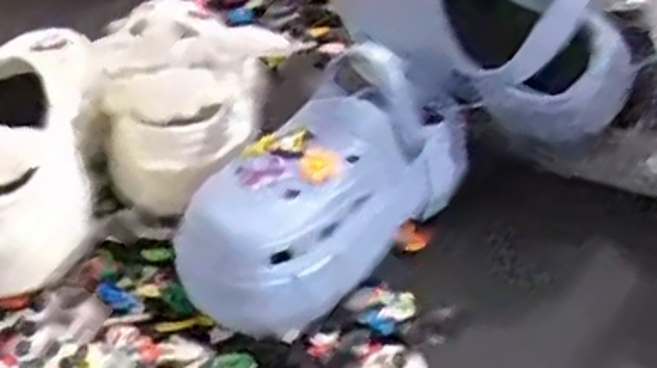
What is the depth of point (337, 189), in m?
0.651
